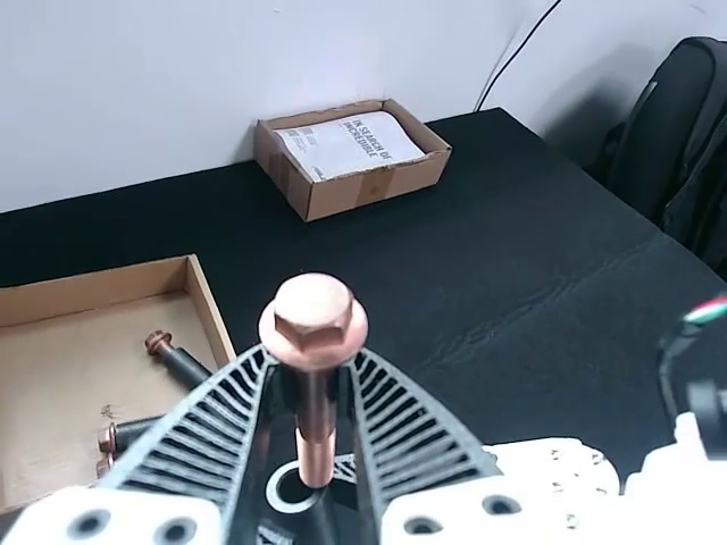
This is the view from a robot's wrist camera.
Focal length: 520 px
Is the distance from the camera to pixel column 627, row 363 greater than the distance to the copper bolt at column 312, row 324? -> yes
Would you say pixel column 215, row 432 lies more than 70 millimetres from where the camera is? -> yes
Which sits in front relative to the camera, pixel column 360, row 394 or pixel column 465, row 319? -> pixel column 360, row 394
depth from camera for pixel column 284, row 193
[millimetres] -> 637
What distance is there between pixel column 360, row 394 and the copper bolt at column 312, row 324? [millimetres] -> 17
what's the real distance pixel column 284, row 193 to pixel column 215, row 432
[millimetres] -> 557
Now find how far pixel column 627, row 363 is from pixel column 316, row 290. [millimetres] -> 570
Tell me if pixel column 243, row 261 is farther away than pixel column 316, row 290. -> yes
